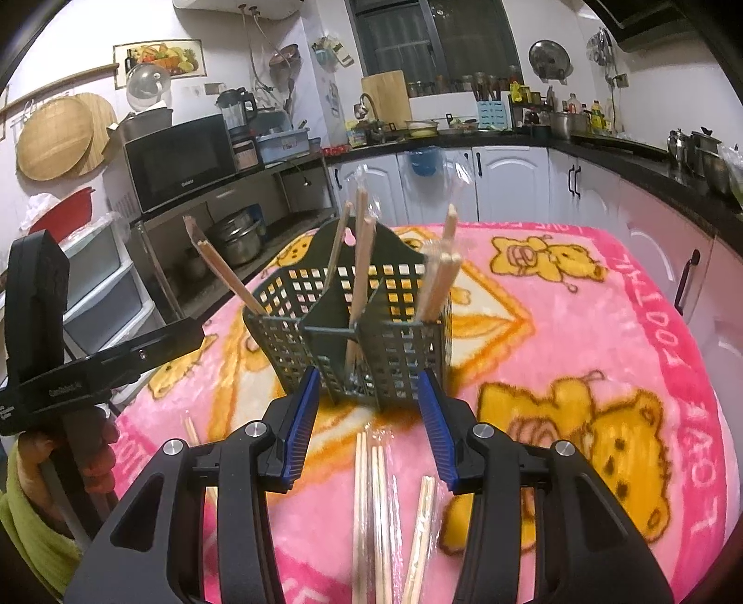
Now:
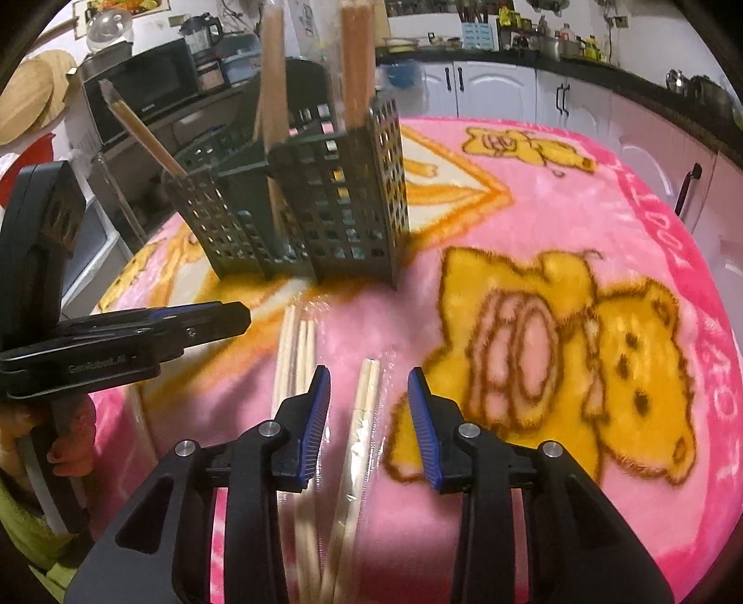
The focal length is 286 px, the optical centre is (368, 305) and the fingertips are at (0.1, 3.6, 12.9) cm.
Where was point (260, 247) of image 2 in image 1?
[333, 381]
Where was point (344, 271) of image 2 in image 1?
[403, 405]
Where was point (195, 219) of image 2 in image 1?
[272, 350]
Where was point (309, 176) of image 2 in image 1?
[387, 346]
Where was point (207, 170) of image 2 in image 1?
[294, 322]
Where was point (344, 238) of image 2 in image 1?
[407, 386]
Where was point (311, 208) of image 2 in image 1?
[384, 365]
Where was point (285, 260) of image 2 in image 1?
[354, 394]
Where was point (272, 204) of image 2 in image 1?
[348, 354]
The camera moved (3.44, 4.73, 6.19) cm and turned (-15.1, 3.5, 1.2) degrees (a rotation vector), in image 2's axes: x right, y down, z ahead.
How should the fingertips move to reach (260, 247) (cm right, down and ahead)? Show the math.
Match in image 1: (333, 381)
Lens distortion: too large to triangulate
Depth by eye ≈ 20.7 cm
Right of the camera ≈ -8.4 cm
Down from the camera ≈ -4.4 cm
Offset = (right, down, depth) − fingertips = (-8.4, -4.4, 20.7) − (0.1, 3.6, 12.9) = (-8.5, -8.0, 7.8) cm
Between the fingers? no
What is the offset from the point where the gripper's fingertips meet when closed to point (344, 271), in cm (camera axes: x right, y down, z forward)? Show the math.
Match in image 1: (403, 405)
Lens distortion: too large to triangulate
Depth by eye ≈ 20.3 cm
Right of the camera = (x − centre x) × depth ÷ focal length = (344 − 368) × 20.3 ÷ 286 = -1.7 cm
Down from the camera = (y − centre y) × depth ÷ focal length = (271 − 305) × 20.3 ÷ 286 = -2.4 cm
Offset = (right, down, depth) − fingertips = (-1.7, -2.4, 20.3) − (0.1, 3.6, 12.9) = (-1.8, -6.0, 7.4) cm
Between the fingers? no
